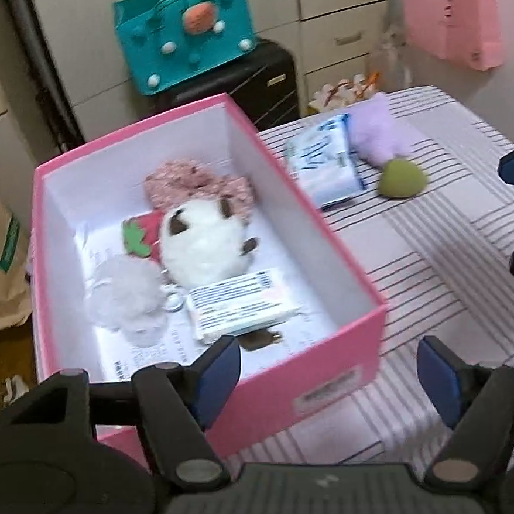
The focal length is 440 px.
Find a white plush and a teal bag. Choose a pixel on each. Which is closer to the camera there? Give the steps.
White plush: at (203, 244), depth ≈ 33.1 cm
Teal bag: at (185, 34), depth ≈ 81.0 cm
Compare the depths: 33.1 < 81.0
Answer: white plush
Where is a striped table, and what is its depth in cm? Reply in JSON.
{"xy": [466, 291], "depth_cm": 36.5}
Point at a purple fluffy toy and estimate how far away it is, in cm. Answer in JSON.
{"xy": [379, 130], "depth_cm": 47.1}
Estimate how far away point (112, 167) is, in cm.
38.3
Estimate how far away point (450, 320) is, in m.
0.35
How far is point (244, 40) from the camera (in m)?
0.90
